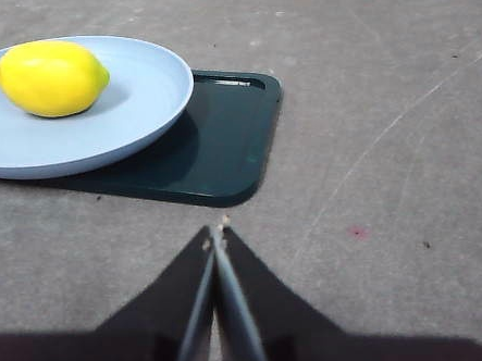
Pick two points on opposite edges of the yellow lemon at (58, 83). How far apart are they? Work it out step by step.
Real size ≈ 6.3 cm
Edges: (19, 45), (84, 109)
Size in the image = sqrt((84 - 19)^2 + (109 - 45)^2) = 91 px
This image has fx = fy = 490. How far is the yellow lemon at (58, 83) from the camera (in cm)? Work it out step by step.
Depth = focal length * real size / size in the image = 490 * 6.3 / 91 = 33.9 cm
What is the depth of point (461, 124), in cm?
36.2
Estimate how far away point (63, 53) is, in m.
0.35
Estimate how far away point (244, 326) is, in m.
0.09
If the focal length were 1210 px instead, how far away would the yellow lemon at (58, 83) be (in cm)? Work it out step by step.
Depth = focal length * real size / size in the image = 1210 * 6.3 / 91 = 83.8 cm
